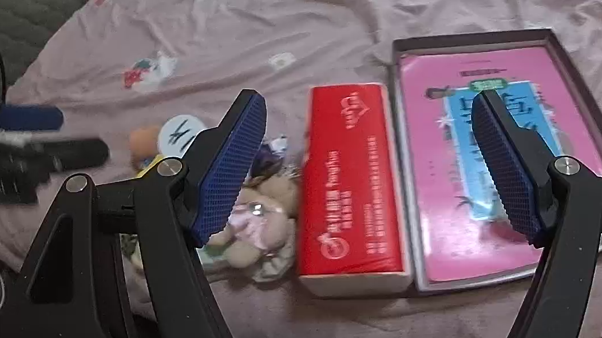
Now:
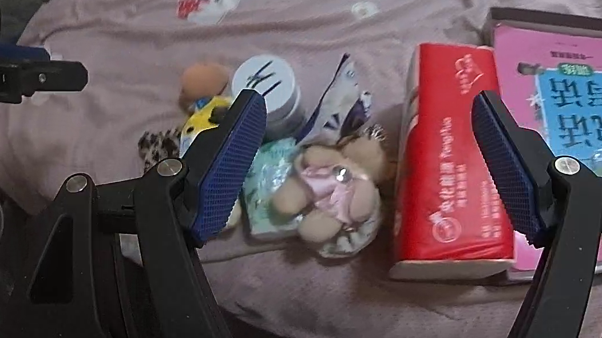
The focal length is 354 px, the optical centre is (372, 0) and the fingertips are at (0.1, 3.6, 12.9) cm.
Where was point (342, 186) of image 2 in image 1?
[258, 219]
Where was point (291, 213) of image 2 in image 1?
[220, 245]
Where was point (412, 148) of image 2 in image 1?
[306, 181]
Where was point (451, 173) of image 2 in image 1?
[336, 199]
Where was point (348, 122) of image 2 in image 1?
[256, 164]
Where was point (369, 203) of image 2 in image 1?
[282, 231]
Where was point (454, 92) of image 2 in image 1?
[339, 128]
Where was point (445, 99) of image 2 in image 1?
[331, 135]
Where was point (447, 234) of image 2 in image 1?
[336, 251]
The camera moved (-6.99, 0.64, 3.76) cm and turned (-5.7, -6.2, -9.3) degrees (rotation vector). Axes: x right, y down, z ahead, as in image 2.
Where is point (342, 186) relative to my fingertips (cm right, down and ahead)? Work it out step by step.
In image 1: (258, 219)
Lens distortion: too large to triangulate
Depth by eye ≈ 22.3 cm
Right of the camera ≈ -2.1 cm
Down from the camera ≈ 13.0 cm
From the fingertips = (right, down, depth) - fingertips = (-2.1, 13.0, 22.3) - (0.1, 3.6, 12.9) = (-2.2, 9.4, 9.4) cm
Between the fingers? no
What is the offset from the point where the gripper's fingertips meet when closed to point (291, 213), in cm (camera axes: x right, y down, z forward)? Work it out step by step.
In image 1: (220, 245)
Lens distortion: too large to triangulate
Depth by eye ≈ 20.8 cm
Right of the camera ≈ -5.6 cm
Down from the camera ≈ 14.7 cm
From the fingertips = (right, down, depth) - fingertips = (-5.6, 14.7, 20.8) - (0.1, 3.6, 12.9) = (-5.7, 11.1, 7.9) cm
Between the fingers? no
